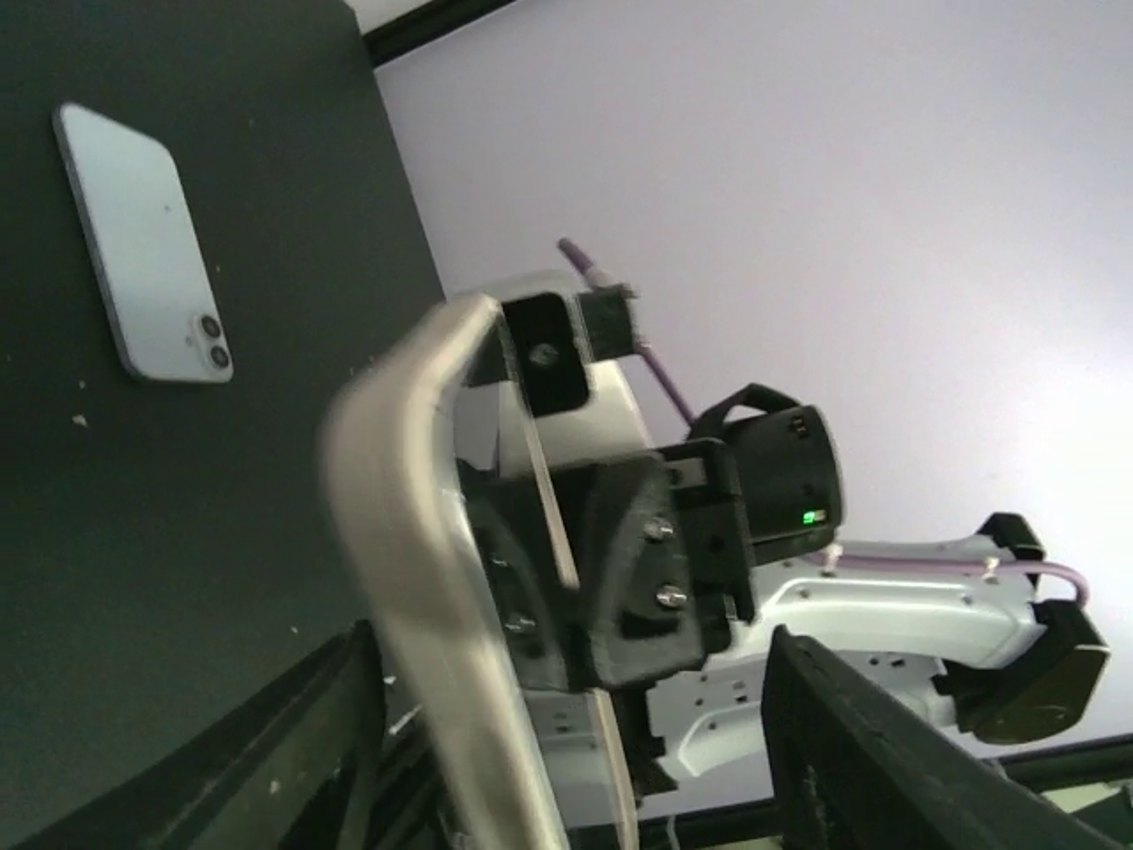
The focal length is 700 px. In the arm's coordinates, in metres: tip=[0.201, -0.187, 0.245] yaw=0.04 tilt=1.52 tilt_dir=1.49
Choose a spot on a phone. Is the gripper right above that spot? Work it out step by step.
Phone: at (144, 243)
Where the gripper would land: left of the picture
Gap right in the picture ≈ -0.055 m, ignoring height (the point only appears right of the landing spot because of the viewpoint)
Gap up in the picture ≈ 0.294 m
Picture right, in the arm's axes = (cos(yaw), sin(yaw)) = (cos(0.04), sin(0.04)) = (0.999, 0.040)
Picture up, in the arm's axes = (-sin(yaw), cos(yaw)) = (-0.040, 0.999)
Move = gap right × picture right + gap up × picture up = -0.055 × (0.999, 0.040) + 0.294 × (-0.040, 0.999) = (-0.067, 0.292) m
Target = tip + move = (0.201, -0.187) + (-0.067, 0.292) = (0.134, 0.105) m
Length of the move = √((-0.067)² + 0.292²) = 0.300 m
Lined up (within 0.02 m)? 0.300 ≥ 0.02, so no
